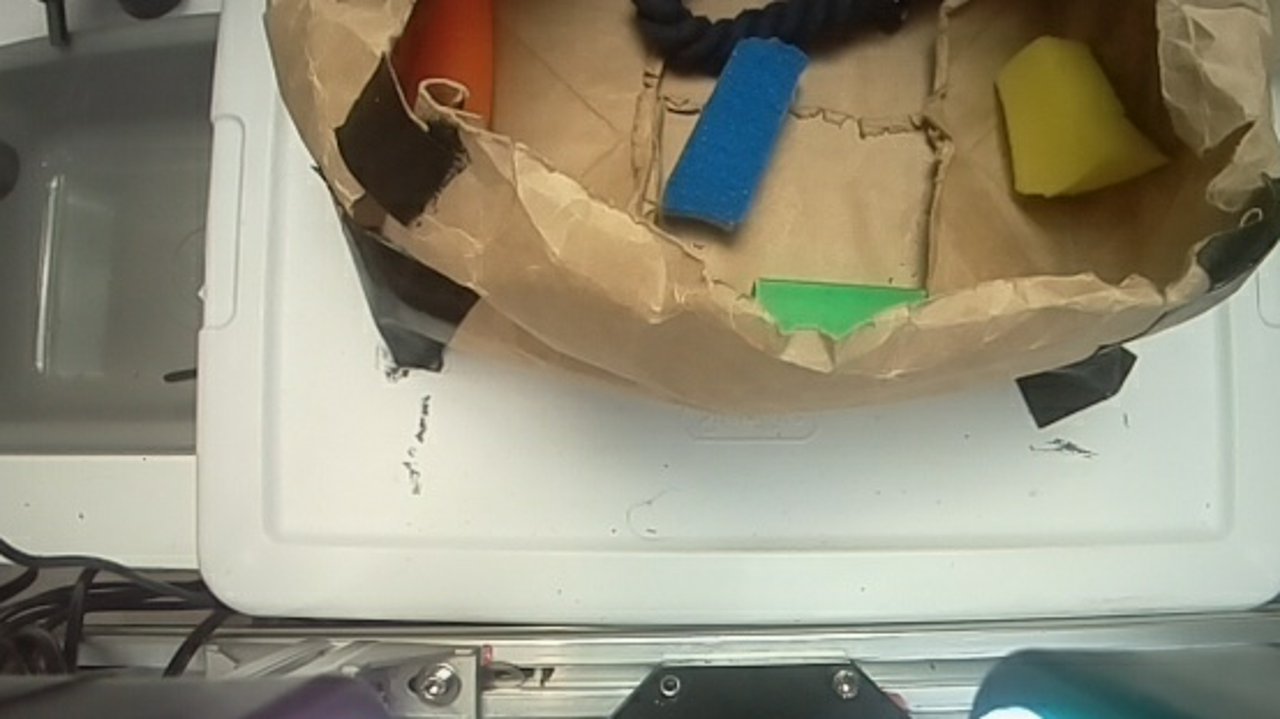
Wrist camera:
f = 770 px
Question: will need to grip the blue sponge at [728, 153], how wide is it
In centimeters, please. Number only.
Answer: 2.7

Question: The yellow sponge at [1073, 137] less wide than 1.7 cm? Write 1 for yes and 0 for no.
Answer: 0

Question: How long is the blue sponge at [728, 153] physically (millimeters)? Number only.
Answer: 72

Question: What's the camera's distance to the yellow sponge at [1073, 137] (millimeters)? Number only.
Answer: 246

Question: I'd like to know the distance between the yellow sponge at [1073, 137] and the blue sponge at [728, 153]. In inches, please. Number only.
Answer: 4.5

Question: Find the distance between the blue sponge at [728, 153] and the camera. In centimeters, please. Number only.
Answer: 26.3

